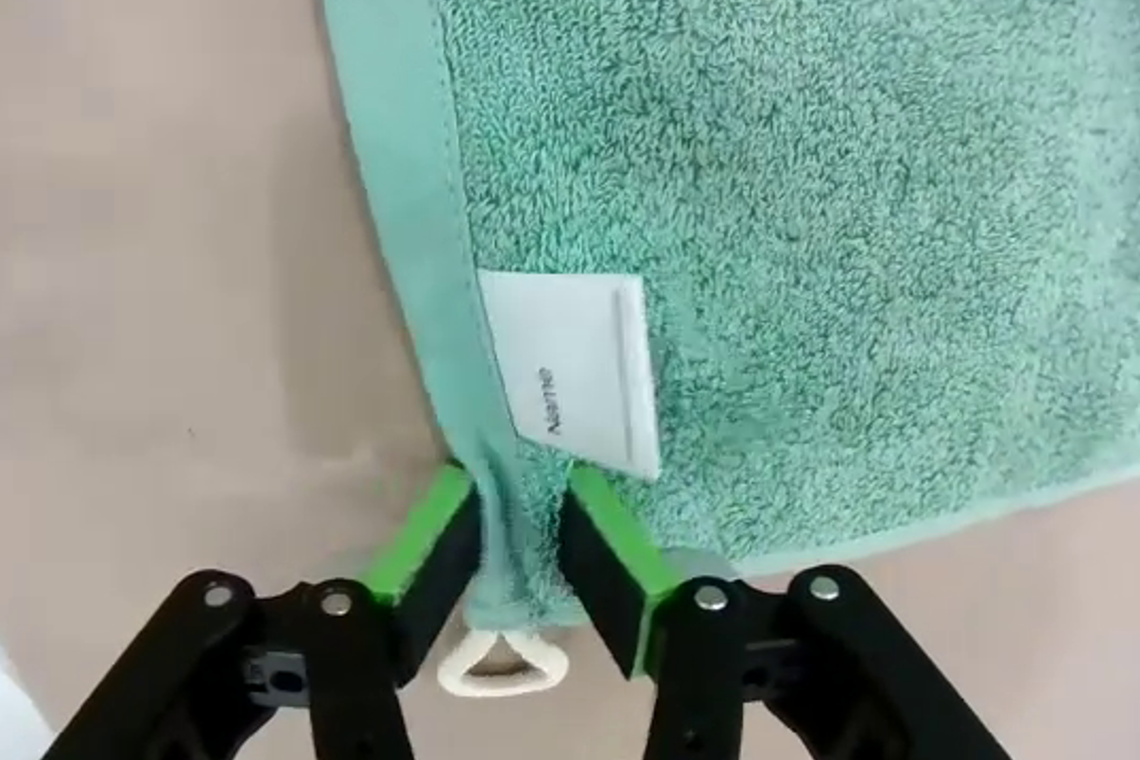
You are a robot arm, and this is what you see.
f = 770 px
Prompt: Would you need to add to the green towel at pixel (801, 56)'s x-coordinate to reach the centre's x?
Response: no

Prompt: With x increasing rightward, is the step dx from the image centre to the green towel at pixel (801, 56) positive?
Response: yes

